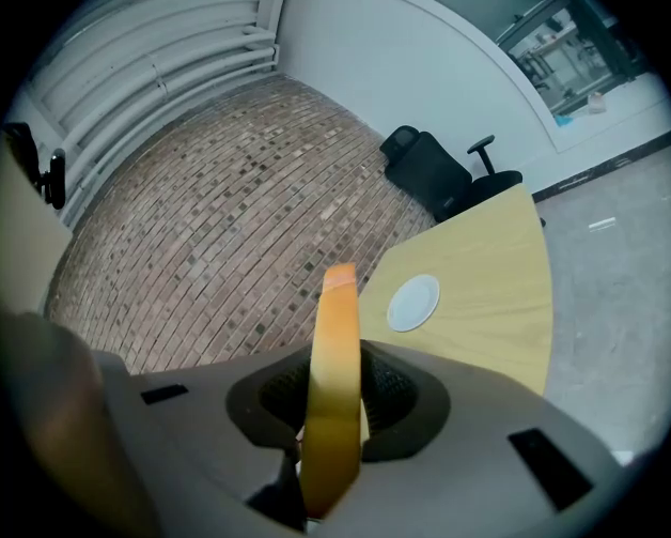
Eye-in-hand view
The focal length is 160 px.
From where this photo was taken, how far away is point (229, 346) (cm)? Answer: 65.5 centimeters
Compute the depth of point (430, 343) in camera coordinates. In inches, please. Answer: 9.9 inches
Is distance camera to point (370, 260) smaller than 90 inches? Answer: Yes
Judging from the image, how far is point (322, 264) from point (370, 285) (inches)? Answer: 11.7 inches
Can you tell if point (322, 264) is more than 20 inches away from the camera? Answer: Yes
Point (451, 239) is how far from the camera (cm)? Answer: 38.3 centimeters
